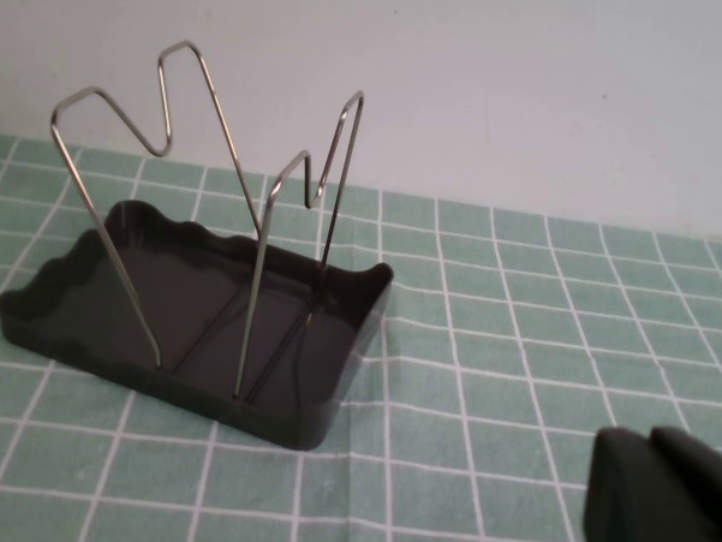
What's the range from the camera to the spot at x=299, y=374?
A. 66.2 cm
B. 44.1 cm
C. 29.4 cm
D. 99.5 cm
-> B.
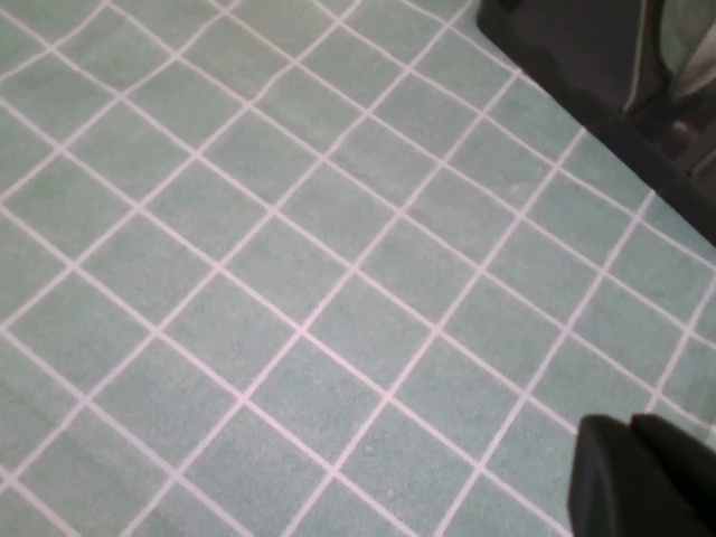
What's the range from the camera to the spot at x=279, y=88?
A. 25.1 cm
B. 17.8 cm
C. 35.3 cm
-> C.
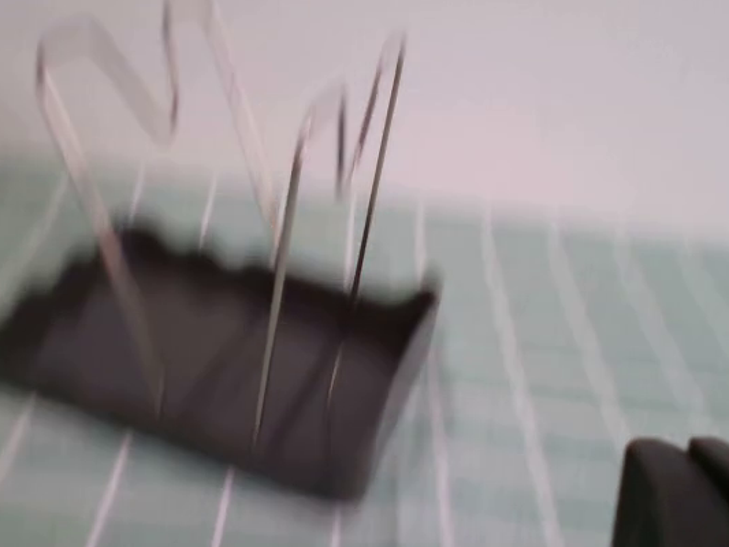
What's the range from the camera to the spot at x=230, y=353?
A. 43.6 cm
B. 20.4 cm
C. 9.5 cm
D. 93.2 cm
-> A.
